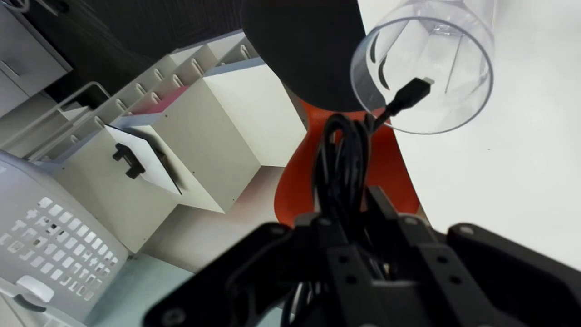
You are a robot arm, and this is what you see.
**Find out if the spot at [79, 27] is farther than 0.8 m from the camera**
Yes.

**Q: distance between the spot at [173, 57] and the spot at [191, 153]?**
0.60 m.

**Is the spot at [319, 246] less than 0.3 m out from the lens?**
Yes.

**If I'm looking through this camera, how far away is the spot at [155, 257]?**
1.39 m.

**How far are the spot at [79, 27] and the spot at [155, 257] from each other?**
1.34 m.

